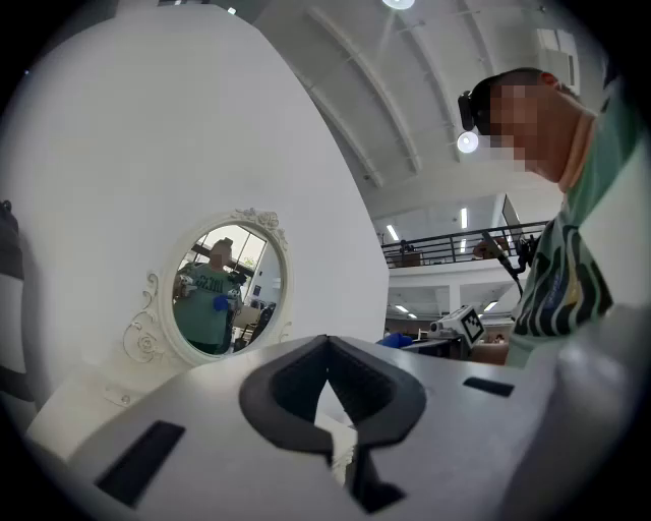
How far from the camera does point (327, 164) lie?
118.0 cm

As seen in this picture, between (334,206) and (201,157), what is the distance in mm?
915

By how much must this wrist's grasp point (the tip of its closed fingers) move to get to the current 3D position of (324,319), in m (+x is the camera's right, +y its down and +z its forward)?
(-0.012, 0.315, 0.818)

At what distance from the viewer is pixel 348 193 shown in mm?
1396

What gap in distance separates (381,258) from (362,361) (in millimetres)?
1966

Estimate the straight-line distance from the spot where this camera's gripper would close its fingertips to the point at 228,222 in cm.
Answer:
63.0

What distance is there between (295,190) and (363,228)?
0.901 metres

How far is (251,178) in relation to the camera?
651 mm

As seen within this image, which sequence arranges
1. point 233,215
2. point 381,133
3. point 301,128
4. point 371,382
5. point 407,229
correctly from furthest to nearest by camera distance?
point 407,229 > point 381,133 > point 301,128 > point 233,215 > point 371,382

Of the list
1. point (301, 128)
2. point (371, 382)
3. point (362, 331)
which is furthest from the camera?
point (362, 331)

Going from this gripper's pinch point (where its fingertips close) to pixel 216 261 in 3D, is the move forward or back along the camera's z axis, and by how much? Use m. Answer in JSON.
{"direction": "forward", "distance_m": 0.428}

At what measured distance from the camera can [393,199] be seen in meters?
4.893

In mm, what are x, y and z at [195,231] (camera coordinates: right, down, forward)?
(-466, -104, 452)

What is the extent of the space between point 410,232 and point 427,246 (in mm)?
1657

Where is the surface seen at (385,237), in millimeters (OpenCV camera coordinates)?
(2296, -881, 5686)

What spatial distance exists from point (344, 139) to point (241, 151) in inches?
195.94

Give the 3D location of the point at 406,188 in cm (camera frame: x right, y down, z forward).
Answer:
(279.1, -248.0, 468.2)

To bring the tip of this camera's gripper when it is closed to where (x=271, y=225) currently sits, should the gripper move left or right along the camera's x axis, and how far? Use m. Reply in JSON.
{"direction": "left", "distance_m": 0.261}

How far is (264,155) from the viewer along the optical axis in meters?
0.715

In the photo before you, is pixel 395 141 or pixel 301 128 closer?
pixel 301 128

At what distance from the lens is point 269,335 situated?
62.9 centimetres

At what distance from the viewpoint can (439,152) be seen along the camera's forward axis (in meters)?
3.502

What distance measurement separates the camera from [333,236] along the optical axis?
1103 mm

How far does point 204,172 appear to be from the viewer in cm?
48.7

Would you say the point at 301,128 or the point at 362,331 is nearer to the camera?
the point at 301,128

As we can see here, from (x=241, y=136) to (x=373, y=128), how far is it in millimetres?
4832

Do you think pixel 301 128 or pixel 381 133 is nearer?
pixel 301 128
